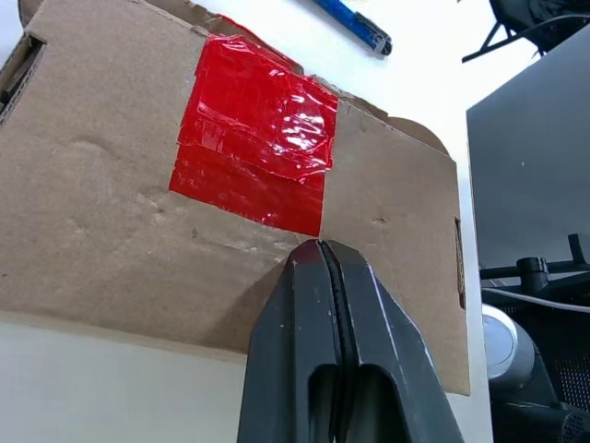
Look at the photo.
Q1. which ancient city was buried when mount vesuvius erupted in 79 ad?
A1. pompeii was buried by that eruption.

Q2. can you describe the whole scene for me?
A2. a worn piece of brown cardboard with a glossy red patch lies on a white surface, with a closed dark gripper reaching in from the bottom. a blue pen-like object sits near the top. on the right there's a grey panel and some black equipment with a cable.

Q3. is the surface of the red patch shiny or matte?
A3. shiny and a bit wrinkled

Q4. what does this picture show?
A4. a dark gripper pointing at a piece of brown cardboard with red tape-like strips on it, lying on a white table.

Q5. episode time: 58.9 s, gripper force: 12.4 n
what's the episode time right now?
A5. the episode time is 58.9 s.

Q6. If I'm looking through this camera, how far away is the spot at column 84, row 294 (mm)? Format: JSON
A6. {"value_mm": 78}

